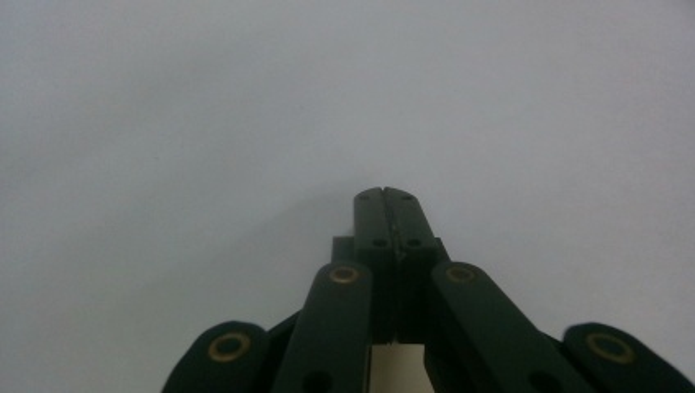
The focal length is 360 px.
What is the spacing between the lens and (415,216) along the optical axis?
86 millimetres

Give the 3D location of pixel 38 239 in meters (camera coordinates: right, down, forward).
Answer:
(-0.086, 0.012, 0.098)

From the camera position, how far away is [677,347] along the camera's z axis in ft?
0.384

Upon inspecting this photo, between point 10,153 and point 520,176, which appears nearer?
point 10,153

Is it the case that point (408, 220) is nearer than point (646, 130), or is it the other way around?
point (408, 220)

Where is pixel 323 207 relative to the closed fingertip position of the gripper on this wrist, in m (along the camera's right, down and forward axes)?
(-0.017, -0.004, 0.001)

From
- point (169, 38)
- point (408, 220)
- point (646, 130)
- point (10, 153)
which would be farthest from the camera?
point (646, 130)

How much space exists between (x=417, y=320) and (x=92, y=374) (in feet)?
0.268

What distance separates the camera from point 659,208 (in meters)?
0.137

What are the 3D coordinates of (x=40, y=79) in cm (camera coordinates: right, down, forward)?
(-10.0, -3.8, 11.5)

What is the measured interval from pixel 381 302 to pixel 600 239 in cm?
9.9

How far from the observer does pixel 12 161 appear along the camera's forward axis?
0.104 meters

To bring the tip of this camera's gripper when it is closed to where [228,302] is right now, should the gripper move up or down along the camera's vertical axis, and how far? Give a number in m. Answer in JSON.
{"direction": "down", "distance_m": 0.022}

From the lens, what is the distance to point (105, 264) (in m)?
0.098

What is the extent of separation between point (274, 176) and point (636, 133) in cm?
15.2

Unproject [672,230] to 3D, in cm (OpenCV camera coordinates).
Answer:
(12.4, 1.3, 13.4)

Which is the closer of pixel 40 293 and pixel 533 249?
pixel 40 293

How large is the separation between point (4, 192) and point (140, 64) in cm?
5.6

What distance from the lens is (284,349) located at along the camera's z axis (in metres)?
0.062

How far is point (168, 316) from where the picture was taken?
0.315ft

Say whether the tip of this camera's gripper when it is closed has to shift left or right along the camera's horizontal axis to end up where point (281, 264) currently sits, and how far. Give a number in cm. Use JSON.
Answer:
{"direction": "left", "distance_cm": 2.9}

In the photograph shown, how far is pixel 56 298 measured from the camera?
93mm

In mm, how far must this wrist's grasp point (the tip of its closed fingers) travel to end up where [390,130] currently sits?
36

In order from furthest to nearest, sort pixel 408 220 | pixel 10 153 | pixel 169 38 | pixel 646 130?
pixel 646 130 > pixel 169 38 > pixel 10 153 > pixel 408 220

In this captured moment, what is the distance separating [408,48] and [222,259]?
109 mm

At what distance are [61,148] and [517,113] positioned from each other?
6.33 inches

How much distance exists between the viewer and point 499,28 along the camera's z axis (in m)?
0.159
